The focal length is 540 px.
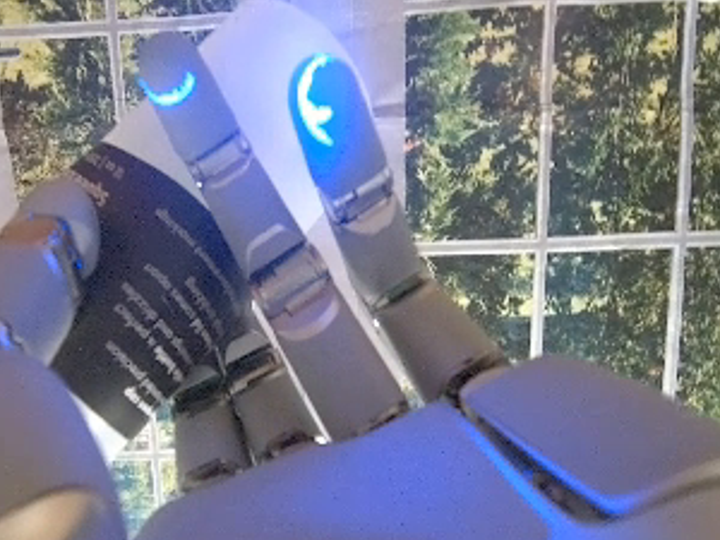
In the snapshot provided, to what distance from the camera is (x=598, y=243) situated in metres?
0.56

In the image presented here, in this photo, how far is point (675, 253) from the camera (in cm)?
57.3

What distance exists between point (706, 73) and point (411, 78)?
0.26 metres

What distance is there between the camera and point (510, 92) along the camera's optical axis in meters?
0.53

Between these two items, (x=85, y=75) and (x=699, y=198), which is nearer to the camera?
(x=85, y=75)

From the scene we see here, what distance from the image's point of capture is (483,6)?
1.709ft

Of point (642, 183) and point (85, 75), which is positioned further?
point (642, 183)

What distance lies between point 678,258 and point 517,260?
154mm

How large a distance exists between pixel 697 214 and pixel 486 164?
206 millimetres

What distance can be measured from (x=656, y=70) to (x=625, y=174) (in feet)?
0.28

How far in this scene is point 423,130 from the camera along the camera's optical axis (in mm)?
530

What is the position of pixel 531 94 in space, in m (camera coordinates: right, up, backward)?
(0.150, 0.144, -0.536)

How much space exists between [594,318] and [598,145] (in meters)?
0.15

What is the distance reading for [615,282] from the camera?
569 millimetres

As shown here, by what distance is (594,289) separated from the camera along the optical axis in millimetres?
567

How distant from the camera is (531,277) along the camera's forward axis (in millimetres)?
558

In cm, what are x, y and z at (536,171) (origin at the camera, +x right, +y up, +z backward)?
(16.0, 8.2, -54.7)

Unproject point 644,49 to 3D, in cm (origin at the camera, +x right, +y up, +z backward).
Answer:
(24.6, 17.7, -54.3)

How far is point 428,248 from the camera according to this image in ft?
1.79

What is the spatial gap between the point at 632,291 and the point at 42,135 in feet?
1.93
